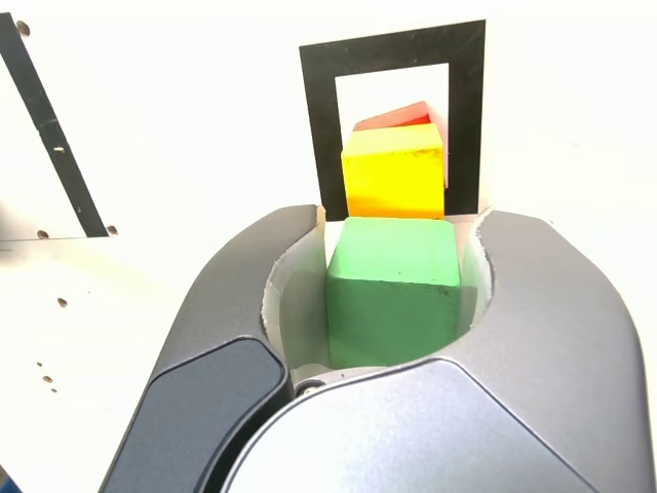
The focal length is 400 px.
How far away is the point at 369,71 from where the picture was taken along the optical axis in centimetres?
22.0

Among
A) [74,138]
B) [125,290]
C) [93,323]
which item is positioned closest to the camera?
[74,138]

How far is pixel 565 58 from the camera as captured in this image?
0.662 feet

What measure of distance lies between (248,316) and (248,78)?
19.4 cm

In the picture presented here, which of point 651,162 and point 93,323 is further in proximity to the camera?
point 93,323

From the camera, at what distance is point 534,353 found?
61 millimetres

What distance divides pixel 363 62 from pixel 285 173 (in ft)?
0.265

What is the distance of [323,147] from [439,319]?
159mm

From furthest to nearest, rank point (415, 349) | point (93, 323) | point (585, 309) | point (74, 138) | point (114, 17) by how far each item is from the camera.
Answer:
point (93, 323)
point (74, 138)
point (114, 17)
point (415, 349)
point (585, 309)

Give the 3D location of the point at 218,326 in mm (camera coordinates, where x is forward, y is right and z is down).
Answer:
(76, -20, 15)

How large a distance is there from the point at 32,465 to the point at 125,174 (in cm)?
45.4

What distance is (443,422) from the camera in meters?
0.053

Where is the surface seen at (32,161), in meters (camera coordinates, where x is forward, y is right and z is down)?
(0.286, -0.211, -0.061)

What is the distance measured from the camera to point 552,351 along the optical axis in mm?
61

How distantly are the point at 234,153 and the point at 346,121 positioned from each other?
0.246ft

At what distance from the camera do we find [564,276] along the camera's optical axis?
0.250 ft

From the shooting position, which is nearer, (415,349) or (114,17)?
(415,349)

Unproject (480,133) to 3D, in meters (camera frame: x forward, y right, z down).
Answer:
(0.226, 0.088, -0.064)

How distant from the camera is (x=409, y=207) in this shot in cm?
16.9

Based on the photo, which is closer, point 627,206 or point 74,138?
point 627,206

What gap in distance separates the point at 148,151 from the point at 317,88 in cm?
12.2

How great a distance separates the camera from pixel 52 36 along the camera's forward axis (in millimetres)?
241

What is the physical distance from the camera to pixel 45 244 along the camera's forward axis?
1.054 ft
